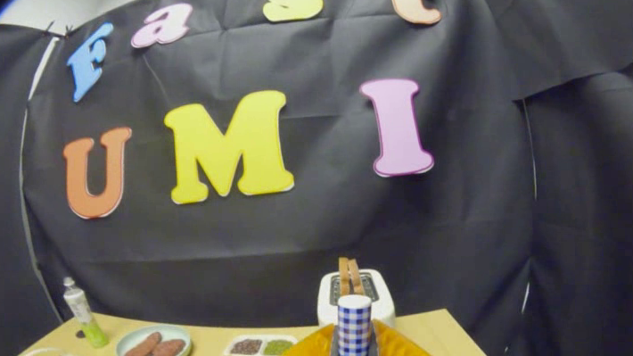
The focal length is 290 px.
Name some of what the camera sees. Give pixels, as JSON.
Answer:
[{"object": "blue-checked spoon handle", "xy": [353, 349]}]

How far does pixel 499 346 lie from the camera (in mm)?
661

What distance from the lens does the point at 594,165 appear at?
41.4 centimetres

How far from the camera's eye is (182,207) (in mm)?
716

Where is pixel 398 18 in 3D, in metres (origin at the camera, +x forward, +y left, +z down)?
(0.744, -0.228, -0.590)

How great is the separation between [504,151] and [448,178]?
20.6 cm

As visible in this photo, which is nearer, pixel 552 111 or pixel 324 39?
pixel 552 111

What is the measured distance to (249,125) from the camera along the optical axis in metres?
0.733

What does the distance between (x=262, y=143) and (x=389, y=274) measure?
20.09 inches

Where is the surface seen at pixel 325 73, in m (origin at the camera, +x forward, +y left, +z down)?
(0.743, -0.017, -0.330)

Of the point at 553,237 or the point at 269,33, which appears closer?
the point at 553,237

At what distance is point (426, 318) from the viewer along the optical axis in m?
0.558

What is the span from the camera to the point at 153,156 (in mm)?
723

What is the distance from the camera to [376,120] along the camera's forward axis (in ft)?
2.364

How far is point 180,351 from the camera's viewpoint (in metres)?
0.464

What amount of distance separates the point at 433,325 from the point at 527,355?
0.506 meters

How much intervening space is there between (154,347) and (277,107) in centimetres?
74.6
